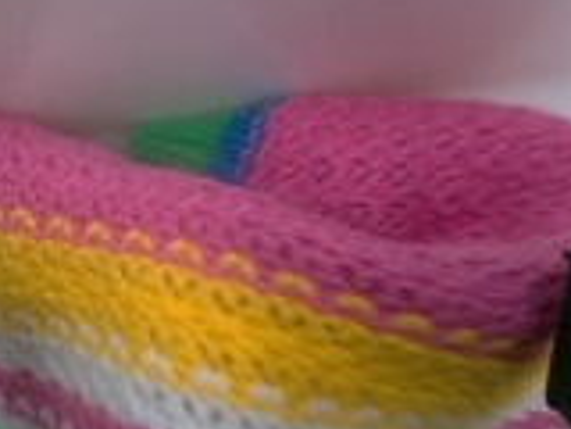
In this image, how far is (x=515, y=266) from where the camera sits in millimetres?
99

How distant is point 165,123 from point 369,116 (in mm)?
39

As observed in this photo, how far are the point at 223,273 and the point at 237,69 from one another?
50mm

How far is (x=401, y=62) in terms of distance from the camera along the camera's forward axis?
147 mm

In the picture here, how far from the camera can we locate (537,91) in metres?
0.172

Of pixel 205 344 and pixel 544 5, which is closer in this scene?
pixel 205 344

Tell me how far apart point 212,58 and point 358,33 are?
0.084ft

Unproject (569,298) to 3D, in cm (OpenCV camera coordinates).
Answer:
(3.2, 1.0, 9.6)

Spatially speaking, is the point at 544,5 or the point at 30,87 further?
the point at 544,5

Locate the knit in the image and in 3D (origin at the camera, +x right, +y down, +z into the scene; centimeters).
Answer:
(248, 348), at (-0.5, 1.7, 9.7)

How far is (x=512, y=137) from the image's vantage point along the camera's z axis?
0.135m

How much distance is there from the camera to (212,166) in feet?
0.477

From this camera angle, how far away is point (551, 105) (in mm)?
173

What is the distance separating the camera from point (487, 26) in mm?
137

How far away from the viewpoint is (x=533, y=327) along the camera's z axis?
9.9 cm

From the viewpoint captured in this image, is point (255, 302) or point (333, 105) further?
point (333, 105)

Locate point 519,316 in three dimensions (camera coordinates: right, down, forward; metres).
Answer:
(0.028, 0.012, 0.098)
